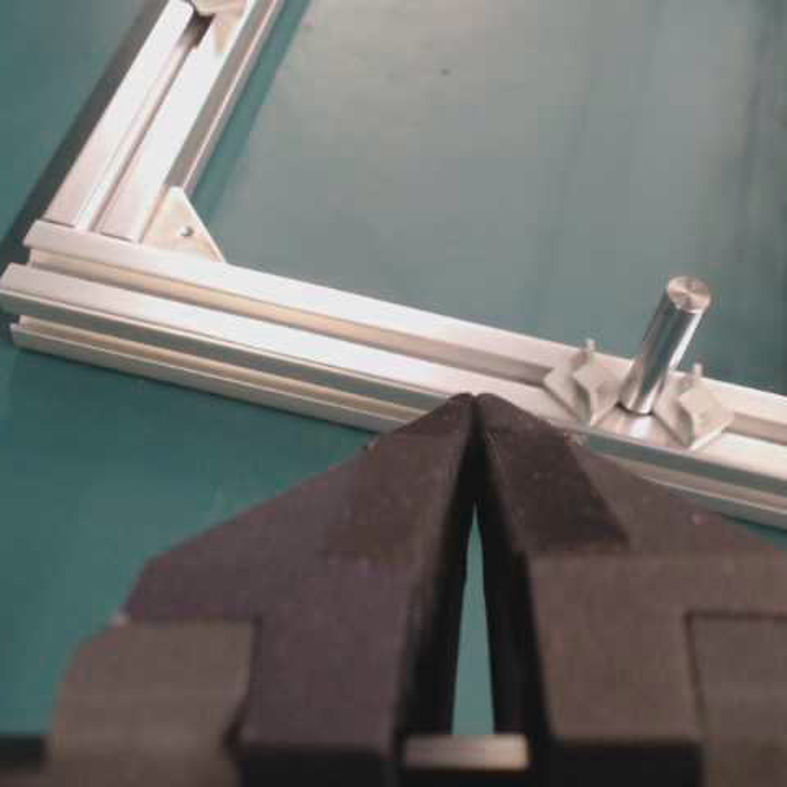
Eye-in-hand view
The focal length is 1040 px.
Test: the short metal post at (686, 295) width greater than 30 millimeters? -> No
